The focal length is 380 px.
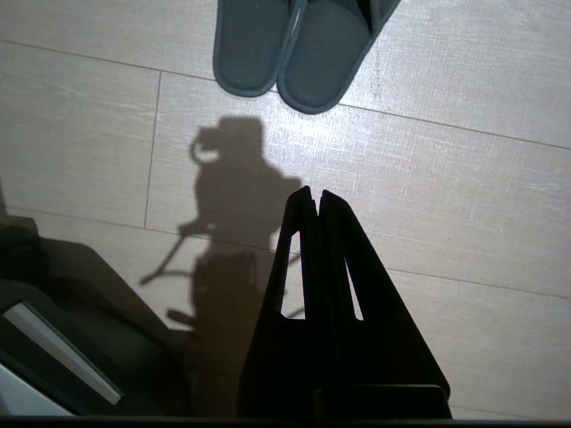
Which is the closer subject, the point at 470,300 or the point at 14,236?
the point at 14,236

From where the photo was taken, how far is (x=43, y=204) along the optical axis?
48.6 centimetres

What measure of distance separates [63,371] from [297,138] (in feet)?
1.093

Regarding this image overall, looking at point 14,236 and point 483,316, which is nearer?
point 14,236

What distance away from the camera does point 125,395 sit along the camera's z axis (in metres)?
0.332

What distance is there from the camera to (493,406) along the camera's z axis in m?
0.566

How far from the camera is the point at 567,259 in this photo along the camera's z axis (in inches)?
20.24

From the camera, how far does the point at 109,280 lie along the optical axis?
51.1 cm

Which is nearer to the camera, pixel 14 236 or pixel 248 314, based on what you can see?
pixel 14 236

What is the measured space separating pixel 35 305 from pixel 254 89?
308 mm

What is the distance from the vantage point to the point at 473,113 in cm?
46.7

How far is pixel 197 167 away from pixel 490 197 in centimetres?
37.4

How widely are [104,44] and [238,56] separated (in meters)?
0.157

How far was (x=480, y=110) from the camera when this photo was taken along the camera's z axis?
466 millimetres

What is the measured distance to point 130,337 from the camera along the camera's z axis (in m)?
0.506

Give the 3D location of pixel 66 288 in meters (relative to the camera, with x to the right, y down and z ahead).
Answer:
(-0.292, 0.099, 0.512)

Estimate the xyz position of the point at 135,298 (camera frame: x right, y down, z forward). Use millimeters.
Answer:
(-202, 114, 517)

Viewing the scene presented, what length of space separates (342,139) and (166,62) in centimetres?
22.8

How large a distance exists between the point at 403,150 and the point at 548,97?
0.185 meters

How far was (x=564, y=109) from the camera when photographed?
46.6cm

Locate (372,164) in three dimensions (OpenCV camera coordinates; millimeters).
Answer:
(108, -62, 480)
